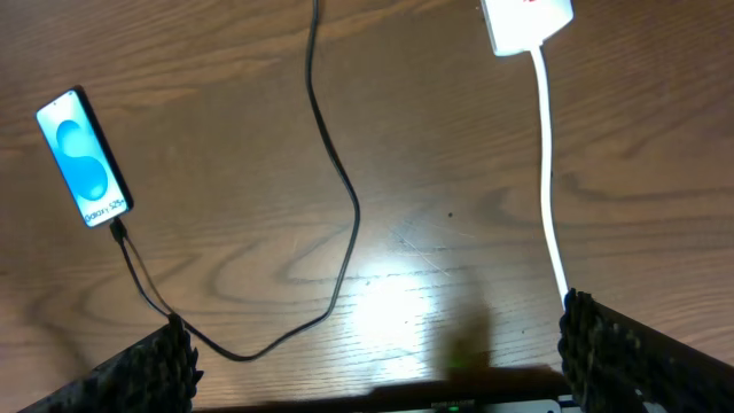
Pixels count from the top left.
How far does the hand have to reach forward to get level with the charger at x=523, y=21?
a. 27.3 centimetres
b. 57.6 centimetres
a

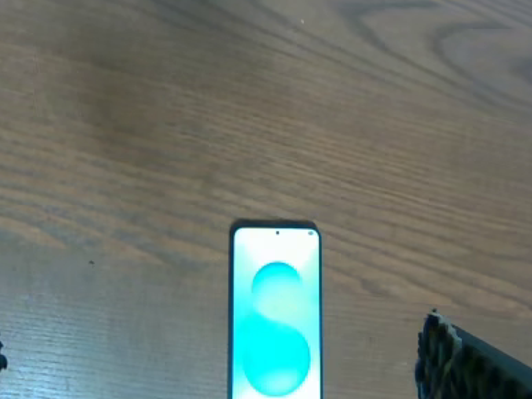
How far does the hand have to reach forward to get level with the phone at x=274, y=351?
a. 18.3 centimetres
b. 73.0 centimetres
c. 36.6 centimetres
a

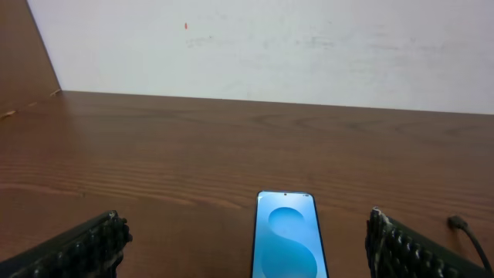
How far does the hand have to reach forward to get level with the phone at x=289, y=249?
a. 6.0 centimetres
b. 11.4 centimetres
b

